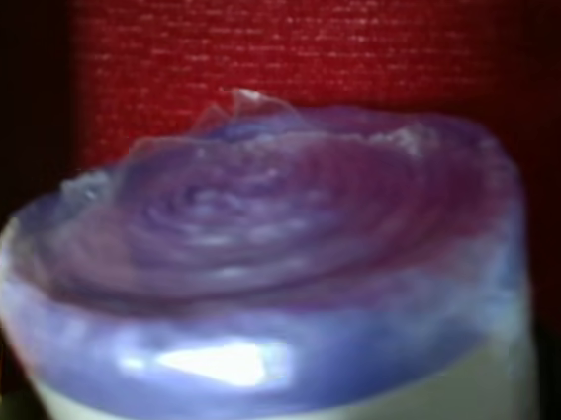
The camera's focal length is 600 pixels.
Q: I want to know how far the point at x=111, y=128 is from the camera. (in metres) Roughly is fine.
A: About 0.11 m.
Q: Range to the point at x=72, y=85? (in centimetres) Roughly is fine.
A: 11 cm, roughly.
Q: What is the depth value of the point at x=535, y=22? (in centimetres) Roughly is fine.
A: Around 10 cm.
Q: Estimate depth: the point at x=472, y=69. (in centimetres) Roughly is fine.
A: It's roughly 11 cm from the lens.
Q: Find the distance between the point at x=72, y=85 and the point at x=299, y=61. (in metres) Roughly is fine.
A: Best guess: 0.04 m.
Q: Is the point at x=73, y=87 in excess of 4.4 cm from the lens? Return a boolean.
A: true
